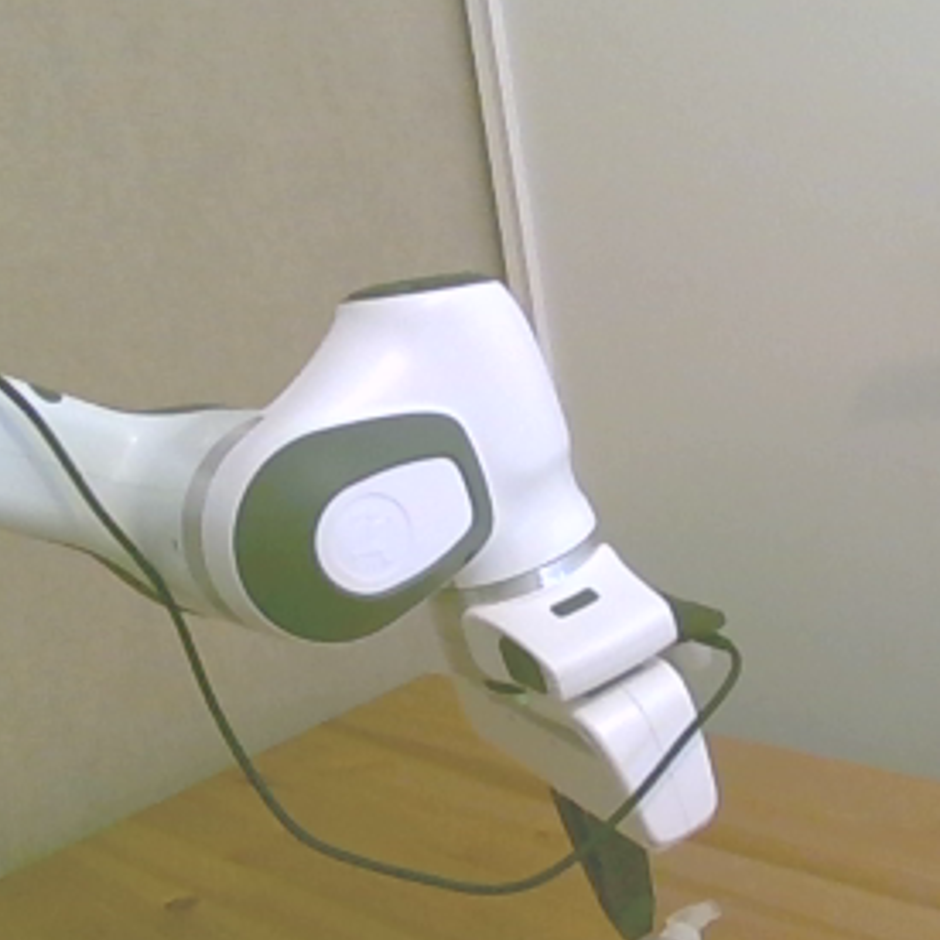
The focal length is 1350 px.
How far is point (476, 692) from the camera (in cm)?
70.4
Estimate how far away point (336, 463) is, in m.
0.512
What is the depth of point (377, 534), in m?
0.522
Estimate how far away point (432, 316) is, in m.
0.553
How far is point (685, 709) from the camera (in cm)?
57.6
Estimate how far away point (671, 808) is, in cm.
57.4
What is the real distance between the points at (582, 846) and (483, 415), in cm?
24.3
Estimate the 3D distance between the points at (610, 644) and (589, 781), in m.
0.083
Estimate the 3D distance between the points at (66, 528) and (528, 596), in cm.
19.8
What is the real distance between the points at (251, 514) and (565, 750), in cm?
19.5
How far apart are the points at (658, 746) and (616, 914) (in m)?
0.154
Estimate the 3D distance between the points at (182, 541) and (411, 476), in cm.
10.1
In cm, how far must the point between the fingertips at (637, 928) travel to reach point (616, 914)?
2.3
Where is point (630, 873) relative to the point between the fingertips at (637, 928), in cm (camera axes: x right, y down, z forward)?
-0.4, -3.5, -2.4
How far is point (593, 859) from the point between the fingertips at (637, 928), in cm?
5.0
